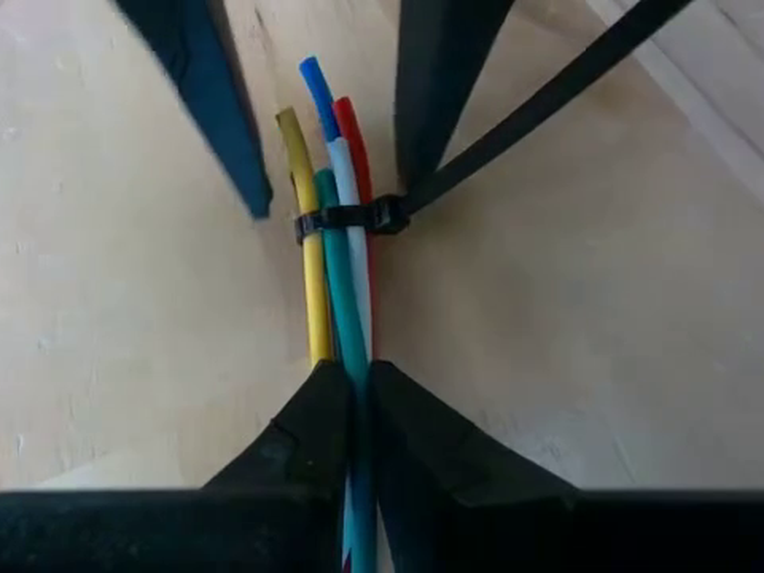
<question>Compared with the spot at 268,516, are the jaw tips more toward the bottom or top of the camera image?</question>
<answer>top</answer>
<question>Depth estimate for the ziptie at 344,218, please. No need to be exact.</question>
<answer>11 centimeters</answer>
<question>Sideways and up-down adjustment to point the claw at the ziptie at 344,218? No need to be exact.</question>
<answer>left 0 centimeters; up 3 centimeters</answer>
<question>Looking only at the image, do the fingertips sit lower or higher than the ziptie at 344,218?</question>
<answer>lower</answer>
